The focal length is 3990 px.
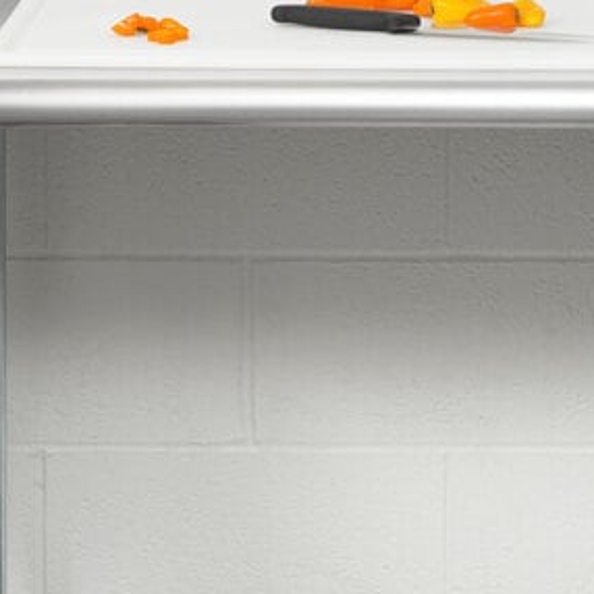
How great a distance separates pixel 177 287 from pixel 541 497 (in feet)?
1.57

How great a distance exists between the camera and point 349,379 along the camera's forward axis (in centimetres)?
449

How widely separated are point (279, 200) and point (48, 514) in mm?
454

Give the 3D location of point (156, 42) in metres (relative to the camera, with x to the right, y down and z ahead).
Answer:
(-0.12, -0.22, 3.54)

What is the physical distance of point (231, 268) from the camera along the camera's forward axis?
14.6ft

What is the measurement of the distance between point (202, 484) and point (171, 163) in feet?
1.23

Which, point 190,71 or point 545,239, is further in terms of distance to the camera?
point 545,239

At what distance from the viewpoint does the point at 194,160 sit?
445cm

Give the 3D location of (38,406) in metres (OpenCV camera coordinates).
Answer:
(-0.29, 0.12, 4.52)

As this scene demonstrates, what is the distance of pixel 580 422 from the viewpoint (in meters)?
4.51

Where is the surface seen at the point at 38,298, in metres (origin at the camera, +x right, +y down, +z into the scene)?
(-0.29, 0.00, 4.49)

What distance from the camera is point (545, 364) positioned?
14.7 feet

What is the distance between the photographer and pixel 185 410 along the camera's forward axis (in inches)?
178

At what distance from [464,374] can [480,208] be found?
0.63 feet

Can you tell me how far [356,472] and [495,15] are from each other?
987 millimetres

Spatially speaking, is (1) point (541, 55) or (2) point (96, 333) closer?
(1) point (541, 55)

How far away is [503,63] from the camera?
132 inches

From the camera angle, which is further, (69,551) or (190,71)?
(69,551)

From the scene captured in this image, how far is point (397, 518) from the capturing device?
4.54 m

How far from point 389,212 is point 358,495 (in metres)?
0.33

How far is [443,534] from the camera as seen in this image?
4.54m
